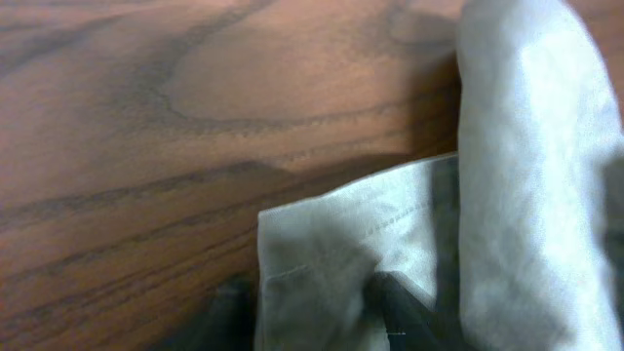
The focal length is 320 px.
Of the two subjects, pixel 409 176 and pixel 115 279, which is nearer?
pixel 115 279

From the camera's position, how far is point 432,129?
0.142 m

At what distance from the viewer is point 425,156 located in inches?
5.35

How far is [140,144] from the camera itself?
0.109 meters

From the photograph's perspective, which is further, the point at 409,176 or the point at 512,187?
the point at 409,176

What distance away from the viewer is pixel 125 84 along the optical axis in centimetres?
11.6

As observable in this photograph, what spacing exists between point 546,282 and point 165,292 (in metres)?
0.110

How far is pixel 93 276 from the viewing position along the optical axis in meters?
0.092

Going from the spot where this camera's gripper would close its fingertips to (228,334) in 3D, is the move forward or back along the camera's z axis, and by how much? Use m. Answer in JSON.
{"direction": "back", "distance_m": 0.026}

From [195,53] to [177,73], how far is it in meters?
0.012

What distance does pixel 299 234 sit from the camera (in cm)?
10.5

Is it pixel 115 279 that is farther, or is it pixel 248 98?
pixel 248 98

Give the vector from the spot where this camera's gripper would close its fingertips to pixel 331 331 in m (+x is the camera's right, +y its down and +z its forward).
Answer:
(0.006, 0.014, 0.002)

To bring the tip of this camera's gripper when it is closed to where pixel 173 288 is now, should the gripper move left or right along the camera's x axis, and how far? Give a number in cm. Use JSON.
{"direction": "left", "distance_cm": 4.2}

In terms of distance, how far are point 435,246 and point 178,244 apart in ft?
0.288

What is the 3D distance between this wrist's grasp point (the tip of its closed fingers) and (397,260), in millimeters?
32

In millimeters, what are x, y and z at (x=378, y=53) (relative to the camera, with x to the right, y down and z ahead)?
(31, -59, 151)

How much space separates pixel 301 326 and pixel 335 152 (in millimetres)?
64

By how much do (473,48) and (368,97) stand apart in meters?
0.044

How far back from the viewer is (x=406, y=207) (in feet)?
0.376

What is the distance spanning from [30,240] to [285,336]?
0.263 feet

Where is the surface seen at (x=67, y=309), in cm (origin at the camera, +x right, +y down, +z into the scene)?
(-6.9, 3.8, 8.8)

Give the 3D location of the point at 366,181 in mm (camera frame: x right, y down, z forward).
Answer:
(19, 2, 115)

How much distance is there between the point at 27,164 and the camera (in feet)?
0.324

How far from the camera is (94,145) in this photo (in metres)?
0.105
